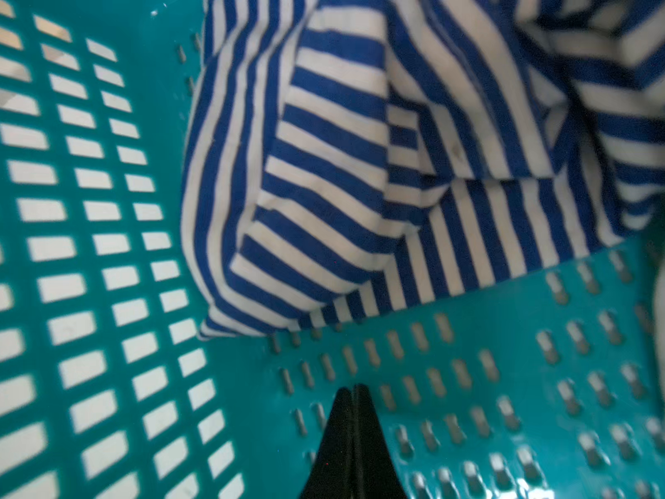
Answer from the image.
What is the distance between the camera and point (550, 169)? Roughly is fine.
approx. 7 centimeters
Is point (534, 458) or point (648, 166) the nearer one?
point (648, 166)
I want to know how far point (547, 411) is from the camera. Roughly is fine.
approx. 9 centimeters
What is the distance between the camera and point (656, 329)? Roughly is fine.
approx. 8 centimeters
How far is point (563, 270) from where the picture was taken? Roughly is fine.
approx. 9 centimeters
